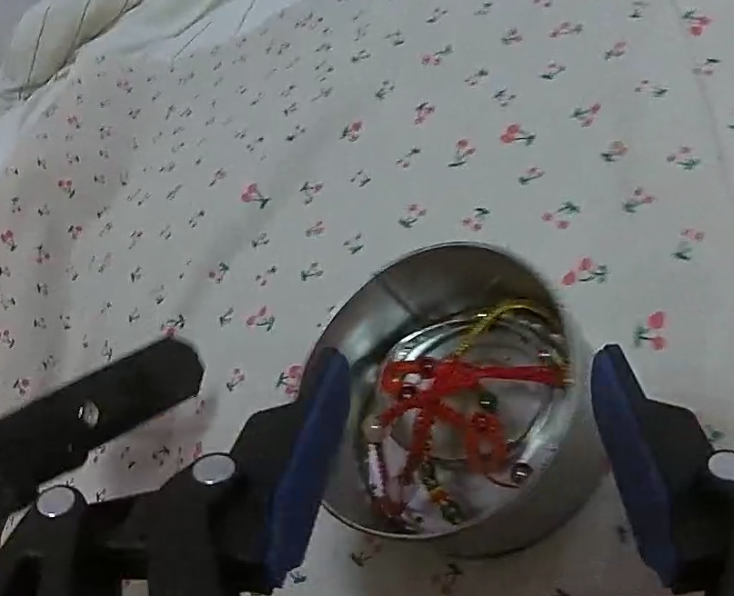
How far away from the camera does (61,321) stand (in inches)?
16.61

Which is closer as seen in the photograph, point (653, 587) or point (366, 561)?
point (653, 587)

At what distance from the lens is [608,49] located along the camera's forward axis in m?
0.24

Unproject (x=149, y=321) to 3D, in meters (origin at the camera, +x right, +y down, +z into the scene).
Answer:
(-0.141, 0.018, 0.343)

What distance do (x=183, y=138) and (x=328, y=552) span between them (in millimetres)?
358

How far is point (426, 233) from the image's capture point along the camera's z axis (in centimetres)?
25.3

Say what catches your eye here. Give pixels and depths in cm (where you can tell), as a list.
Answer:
- round metal tin [559, 509]: 15.2 cm
- red braided bracelet [437, 405]

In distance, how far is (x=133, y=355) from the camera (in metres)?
0.15

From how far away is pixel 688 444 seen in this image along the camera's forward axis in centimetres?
7.9

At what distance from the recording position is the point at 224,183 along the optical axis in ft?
1.17

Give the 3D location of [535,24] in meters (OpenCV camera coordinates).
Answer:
(0.091, -0.153, 0.276)

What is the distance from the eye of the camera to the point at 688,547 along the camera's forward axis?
0.206 ft

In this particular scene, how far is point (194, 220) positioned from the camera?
1.171ft

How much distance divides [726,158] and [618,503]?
0.13 metres

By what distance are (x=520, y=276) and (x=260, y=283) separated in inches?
6.45

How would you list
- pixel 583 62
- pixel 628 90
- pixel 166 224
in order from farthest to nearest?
pixel 166 224
pixel 583 62
pixel 628 90

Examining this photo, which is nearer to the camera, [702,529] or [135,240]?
[702,529]

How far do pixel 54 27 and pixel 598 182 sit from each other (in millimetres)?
702
